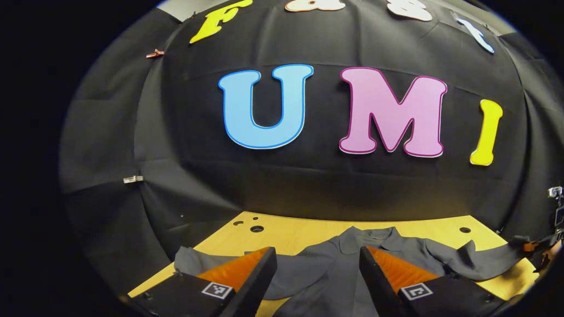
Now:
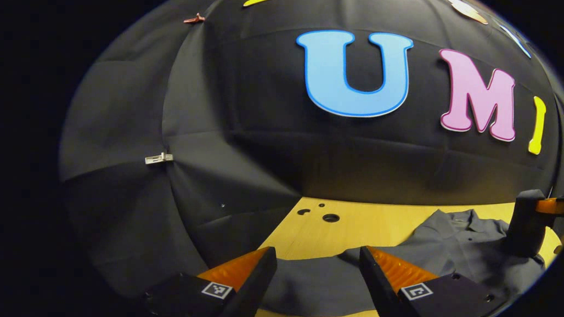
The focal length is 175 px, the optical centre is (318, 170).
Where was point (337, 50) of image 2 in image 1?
[246, 90]
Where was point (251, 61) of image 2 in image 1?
[191, 102]
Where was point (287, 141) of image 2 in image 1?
[220, 167]
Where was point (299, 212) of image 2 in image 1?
[234, 223]
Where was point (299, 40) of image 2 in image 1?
[220, 83]
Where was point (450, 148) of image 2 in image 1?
[355, 170]
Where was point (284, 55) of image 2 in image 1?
[211, 96]
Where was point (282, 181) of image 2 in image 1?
[225, 198]
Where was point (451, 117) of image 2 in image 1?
[351, 140]
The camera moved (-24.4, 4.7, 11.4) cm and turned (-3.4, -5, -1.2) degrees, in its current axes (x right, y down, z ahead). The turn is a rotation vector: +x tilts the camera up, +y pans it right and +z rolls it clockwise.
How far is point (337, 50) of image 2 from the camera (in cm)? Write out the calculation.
Match in image 1: (246, 90)
Lens distortion: too large to triangulate
Estimated depth ≈ 38.6 cm
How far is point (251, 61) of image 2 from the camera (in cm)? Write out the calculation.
Match in image 1: (191, 102)
Lens distortion: too large to triangulate
Estimated depth ≈ 43.7 cm
